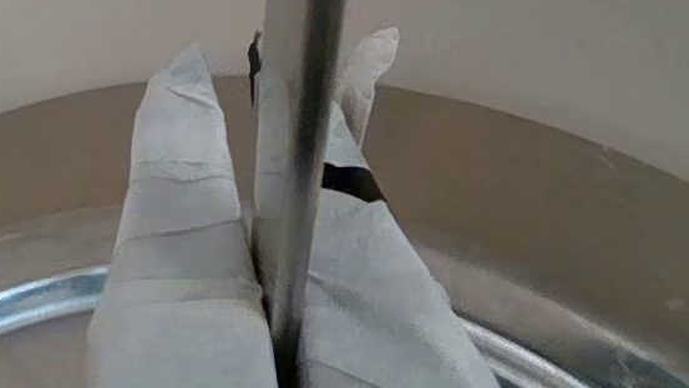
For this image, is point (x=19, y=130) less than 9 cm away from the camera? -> no
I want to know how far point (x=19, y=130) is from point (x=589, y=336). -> approximately 12.0 cm
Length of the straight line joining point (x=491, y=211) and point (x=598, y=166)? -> approximately 2.2 cm
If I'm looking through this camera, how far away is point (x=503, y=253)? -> approximately 15.5 cm
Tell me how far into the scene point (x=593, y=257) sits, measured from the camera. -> approximately 15.6 cm
